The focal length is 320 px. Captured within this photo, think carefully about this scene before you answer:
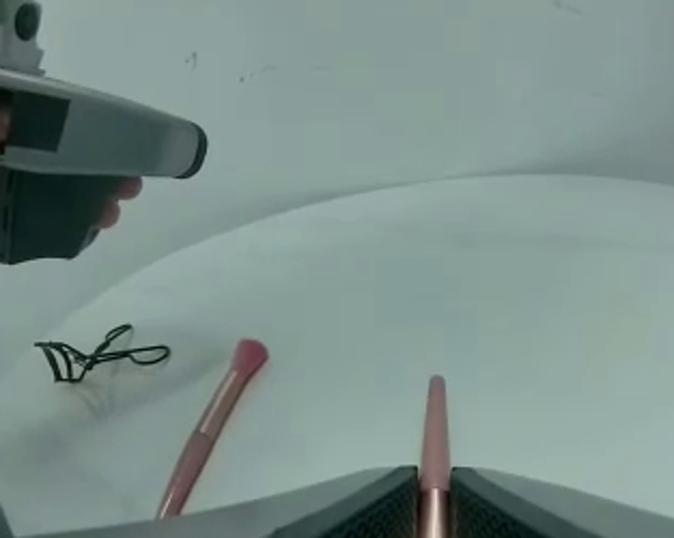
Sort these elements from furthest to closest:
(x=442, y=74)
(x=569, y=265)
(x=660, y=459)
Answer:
(x=442, y=74) → (x=569, y=265) → (x=660, y=459)

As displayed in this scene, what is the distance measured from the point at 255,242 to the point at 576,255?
341 millimetres

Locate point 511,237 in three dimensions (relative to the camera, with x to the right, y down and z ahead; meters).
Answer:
(0.175, -0.036, 0.302)

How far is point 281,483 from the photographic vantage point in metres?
0.13

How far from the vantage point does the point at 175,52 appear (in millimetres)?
373

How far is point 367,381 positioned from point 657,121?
3.141 ft

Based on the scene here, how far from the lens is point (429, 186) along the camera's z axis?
0.50 m

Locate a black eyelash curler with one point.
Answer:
(100,356)

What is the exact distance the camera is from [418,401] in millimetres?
155

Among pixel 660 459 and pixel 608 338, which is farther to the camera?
pixel 608 338

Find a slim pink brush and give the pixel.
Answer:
[429, 485]

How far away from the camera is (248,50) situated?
390 mm

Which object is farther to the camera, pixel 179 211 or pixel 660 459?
pixel 179 211

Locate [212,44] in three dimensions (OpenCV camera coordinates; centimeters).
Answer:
(-16.6, -27.3, 37.8)

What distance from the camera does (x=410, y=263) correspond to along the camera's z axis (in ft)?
0.93

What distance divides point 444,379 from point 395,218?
255 mm

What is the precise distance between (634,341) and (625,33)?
0.72m

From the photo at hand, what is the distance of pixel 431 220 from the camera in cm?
36.8

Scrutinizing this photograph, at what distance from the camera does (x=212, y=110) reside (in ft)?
1.35
